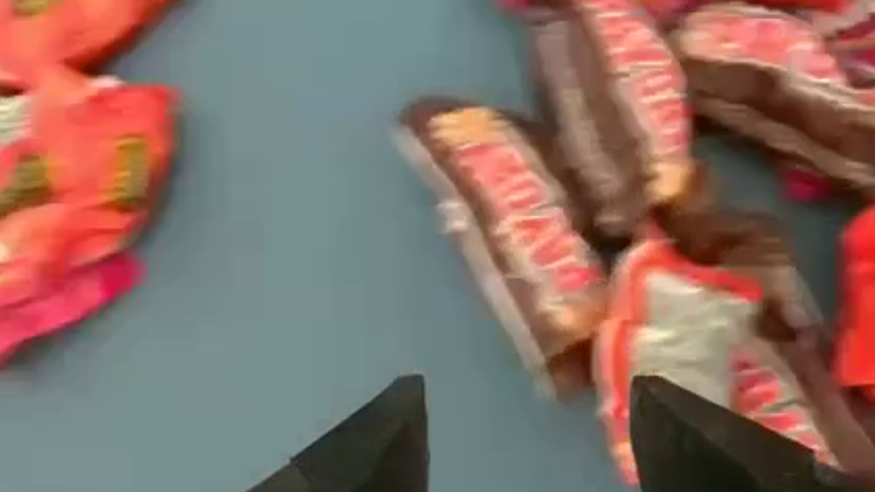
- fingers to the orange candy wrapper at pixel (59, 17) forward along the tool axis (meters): 0.15
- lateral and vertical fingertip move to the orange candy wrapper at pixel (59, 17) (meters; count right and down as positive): -0.15, -0.07
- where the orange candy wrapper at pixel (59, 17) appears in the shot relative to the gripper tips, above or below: above
